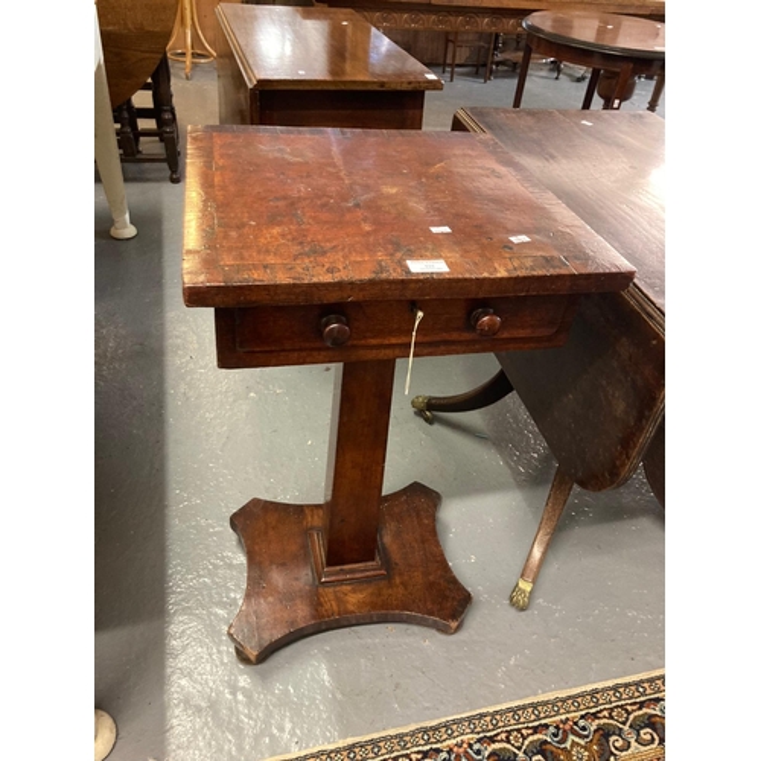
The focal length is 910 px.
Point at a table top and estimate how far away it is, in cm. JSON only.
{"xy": [375, 219], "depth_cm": 104.2}
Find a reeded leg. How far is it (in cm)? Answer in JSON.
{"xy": [542, 539], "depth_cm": 149.0}
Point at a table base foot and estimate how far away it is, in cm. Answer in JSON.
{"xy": [335, 598], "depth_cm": 141.0}
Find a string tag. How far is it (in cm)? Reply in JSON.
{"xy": [413, 349], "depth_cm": 106.7}
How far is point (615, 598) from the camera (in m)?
1.508
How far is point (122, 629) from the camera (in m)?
1.372
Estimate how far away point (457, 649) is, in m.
1.398
